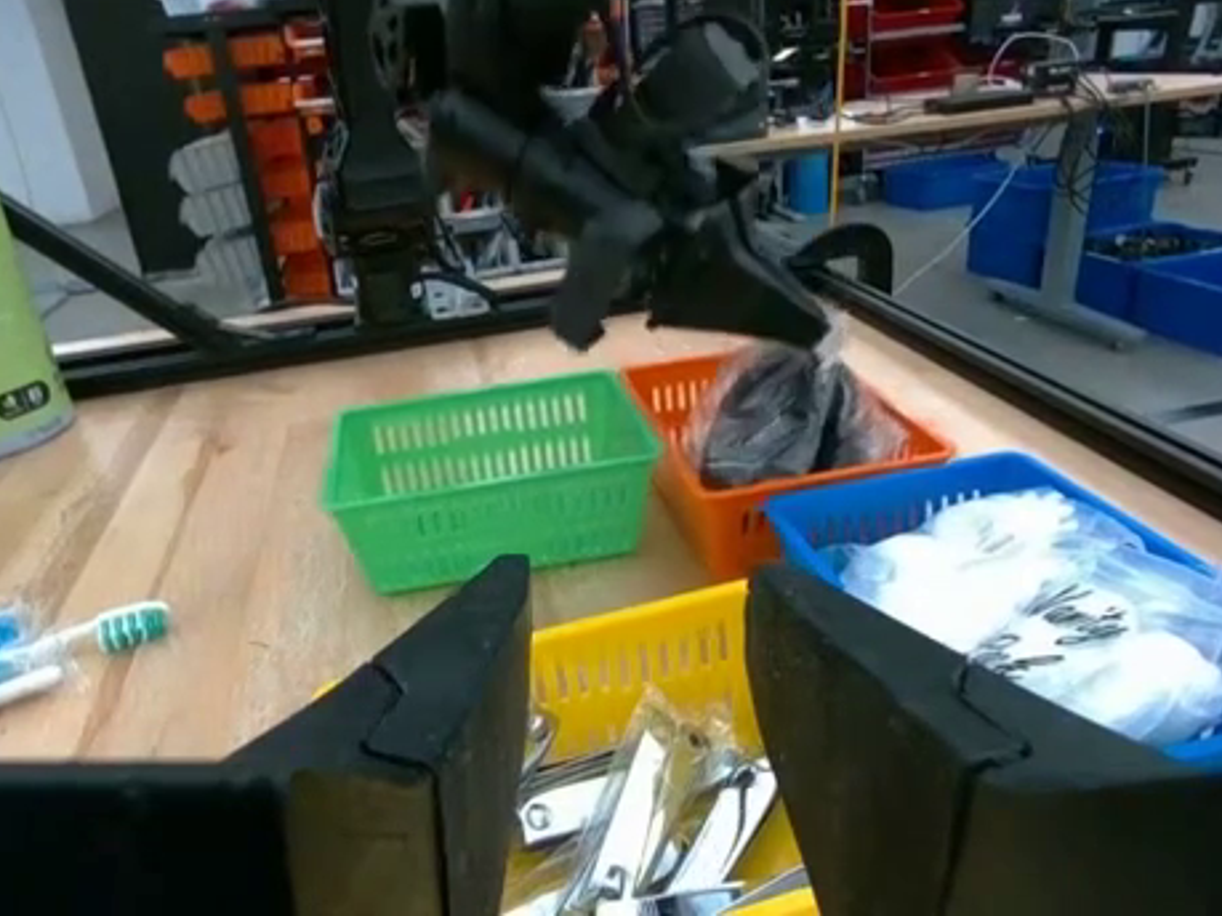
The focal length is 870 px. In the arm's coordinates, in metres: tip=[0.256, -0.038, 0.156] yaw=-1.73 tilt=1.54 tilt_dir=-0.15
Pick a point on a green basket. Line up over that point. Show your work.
Green basket: at (488, 491)
Spot straight below the gripper: below the image
Gap right in the image: about -0.048 m
Gap up in the image: about 0.250 m
Image right, in the arm's axes = (cos(yaw), sin(yaw)) = (cos(-1.73), sin(-1.73)) = (-0.159, -0.987)
Image up, in the arm's axes = (-sin(yaw), cos(yaw)) = (0.987, -0.159)
Move = gap right * image right + gap up * image up = -0.048 * (-0.159, -0.987) + 0.250 * (0.987, -0.159) = (0.254, 0.008) m
Target = tip + move = (0.256, -0.038) + (0.254, 0.008) = (0.510, -0.030) m
Length of the move = sqrt(0.254^2 + 0.008^2) = 0.254 m
Lined up before moving (within 0.02 m)? 0.254 >= 0.02, so no
